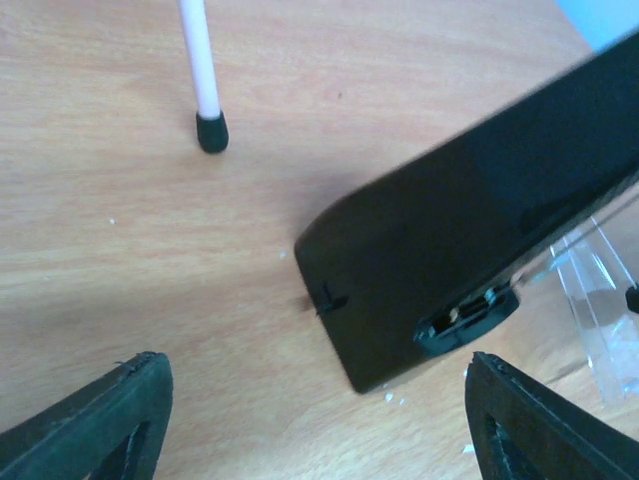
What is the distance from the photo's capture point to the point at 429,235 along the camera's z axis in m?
0.16

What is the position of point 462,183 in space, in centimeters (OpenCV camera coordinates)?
(5.5, -2.0, 14.7)

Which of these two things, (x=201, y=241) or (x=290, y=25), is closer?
(x=201, y=241)

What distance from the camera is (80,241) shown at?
0.677 feet

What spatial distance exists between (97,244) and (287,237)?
10.9cm

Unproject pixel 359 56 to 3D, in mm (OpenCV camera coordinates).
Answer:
(42, -176, 379)

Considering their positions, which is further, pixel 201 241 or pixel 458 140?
pixel 201 241

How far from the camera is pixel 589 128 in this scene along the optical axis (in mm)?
115

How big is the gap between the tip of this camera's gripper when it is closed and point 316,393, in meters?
0.13

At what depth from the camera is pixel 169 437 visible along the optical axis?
18.2cm

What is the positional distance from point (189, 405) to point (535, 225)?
0.17m

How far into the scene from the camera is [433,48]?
0.44 m

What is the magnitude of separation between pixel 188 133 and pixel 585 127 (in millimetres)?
226

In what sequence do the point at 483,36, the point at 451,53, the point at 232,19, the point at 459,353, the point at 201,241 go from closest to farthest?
the point at 201,241 → the point at 459,353 → the point at 232,19 → the point at 451,53 → the point at 483,36

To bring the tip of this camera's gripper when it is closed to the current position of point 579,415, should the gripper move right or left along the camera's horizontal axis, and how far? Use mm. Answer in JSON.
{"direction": "right", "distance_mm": 42}

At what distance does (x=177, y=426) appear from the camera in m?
0.18

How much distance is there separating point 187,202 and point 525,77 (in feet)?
1.54

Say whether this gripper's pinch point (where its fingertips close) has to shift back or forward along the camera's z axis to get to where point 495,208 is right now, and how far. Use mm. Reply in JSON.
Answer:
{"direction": "forward", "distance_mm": 44}

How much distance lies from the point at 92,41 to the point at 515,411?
1.056 feet

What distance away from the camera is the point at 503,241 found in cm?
13.9

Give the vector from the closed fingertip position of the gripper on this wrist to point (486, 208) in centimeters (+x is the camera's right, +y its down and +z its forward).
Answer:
(6.1, -4.4, 4.7)

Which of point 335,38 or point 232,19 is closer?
point 232,19

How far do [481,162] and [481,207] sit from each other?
0.02m

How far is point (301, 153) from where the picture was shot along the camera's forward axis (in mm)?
293

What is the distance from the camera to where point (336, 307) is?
0.724 feet

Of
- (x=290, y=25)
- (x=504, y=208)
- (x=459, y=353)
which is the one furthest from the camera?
(x=290, y=25)

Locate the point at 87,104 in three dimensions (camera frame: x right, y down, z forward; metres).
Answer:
(-0.145, -0.084, 0.245)
